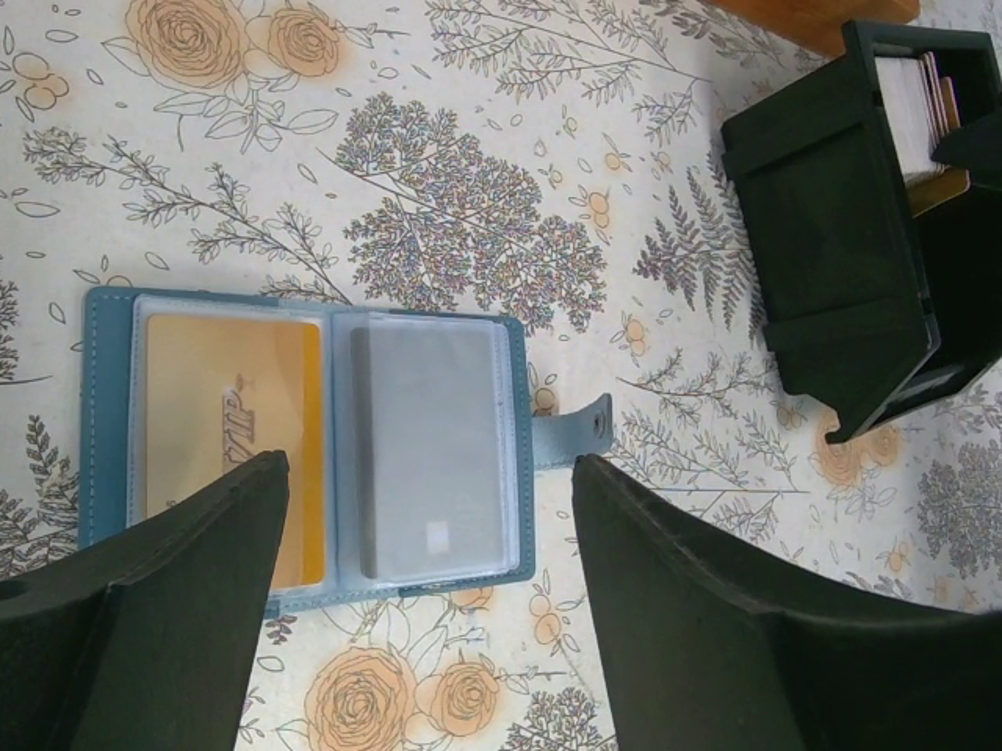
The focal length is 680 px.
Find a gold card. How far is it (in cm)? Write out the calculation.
Pixel: (232, 387)
Opposite edges: (144, 452), (323, 452)
Size in the image = 323 − 144 = 179 px
Real size ≈ 5.4 cm
Distance = focal length × real size ÷ size in the image = 680 × 5.4 ÷ 179 = 20.5 cm
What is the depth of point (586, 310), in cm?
29.4
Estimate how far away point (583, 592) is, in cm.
27.5
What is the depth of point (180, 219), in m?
0.220
